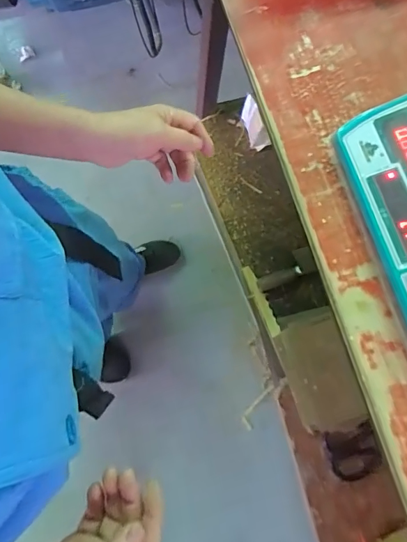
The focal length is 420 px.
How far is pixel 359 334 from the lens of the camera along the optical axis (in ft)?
1.53

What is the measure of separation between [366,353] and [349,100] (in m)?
0.29

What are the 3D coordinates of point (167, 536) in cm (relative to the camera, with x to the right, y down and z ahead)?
(-9.2, 60.2, 129.4)

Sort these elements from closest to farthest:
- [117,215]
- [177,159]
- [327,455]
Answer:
[177,159]
[327,455]
[117,215]

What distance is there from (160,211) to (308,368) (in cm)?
66.9

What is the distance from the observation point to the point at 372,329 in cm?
47.0

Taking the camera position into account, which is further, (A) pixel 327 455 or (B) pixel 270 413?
(B) pixel 270 413

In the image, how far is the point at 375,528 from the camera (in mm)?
947

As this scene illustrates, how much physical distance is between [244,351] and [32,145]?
3.375ft

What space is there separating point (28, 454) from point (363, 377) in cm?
32.1

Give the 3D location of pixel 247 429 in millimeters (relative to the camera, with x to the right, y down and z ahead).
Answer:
(119, 379, 1320)

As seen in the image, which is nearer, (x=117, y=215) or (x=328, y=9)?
(x=328, y=9)

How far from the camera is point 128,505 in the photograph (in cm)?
43.1

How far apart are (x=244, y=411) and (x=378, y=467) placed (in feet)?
1.39

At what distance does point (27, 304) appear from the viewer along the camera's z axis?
0.909ft

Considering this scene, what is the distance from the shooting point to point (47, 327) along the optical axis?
301mm

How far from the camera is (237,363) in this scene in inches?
52.44

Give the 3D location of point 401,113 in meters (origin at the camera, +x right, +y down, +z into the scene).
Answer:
(0.215, -0.173, 0.422)

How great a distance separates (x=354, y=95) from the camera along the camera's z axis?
49.7cm

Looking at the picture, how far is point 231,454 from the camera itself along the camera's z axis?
4.327ft

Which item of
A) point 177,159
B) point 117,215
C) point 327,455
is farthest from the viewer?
point 117,215

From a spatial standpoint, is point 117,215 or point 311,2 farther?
point 117,215

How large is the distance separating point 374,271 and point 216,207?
57.4cm
